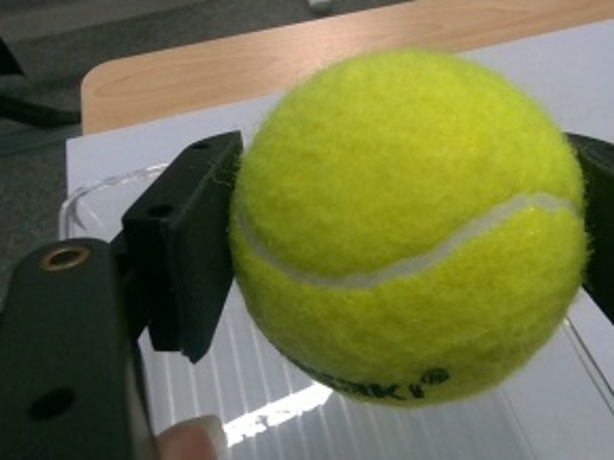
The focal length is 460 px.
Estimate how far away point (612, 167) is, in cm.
8.9
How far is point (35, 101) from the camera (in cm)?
126.2
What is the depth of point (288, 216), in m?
0.061
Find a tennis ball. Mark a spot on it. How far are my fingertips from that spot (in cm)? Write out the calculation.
Where the fingertips would meet: at (389, 184), depth ≈ 10.8 cm
Tennis ball: at (408, 231), depth ≈ 5.6 cm
Forward = object depth - fingertip depth = 5.6 - 10.8 = -5.2 cm
Right of the fingertips ≈ 0.0 cm
Down from the fingertips ≈ 0.8 cm
Total distance = √(forward² + right² + down²) = √((-5.2)² + 0.0² + 0.8²) = 5.3 cm
